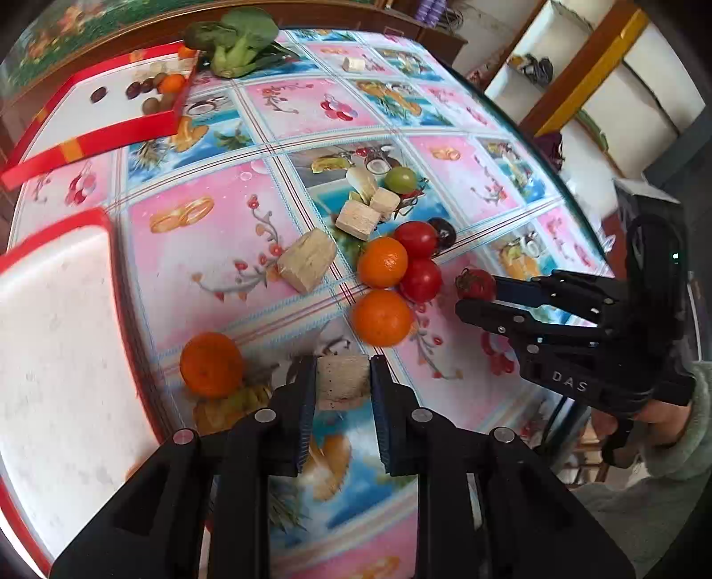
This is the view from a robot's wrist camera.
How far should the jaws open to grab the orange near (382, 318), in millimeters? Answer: Measured across, the orange near (382, 318) comes to 35 millimeters.
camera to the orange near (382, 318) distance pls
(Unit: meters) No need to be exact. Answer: Along the camera's viewing axis, the orange near (382, 318) is 0.16 meters out.
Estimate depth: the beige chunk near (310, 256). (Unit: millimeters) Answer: Measured from the camera, the beige chunk near (310, 256) is 161 millimeters away.
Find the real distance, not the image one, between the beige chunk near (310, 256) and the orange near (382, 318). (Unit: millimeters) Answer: The distance of the beige chunk near (310, 256) from the orange near (382, 318) is about 56 millimeters.
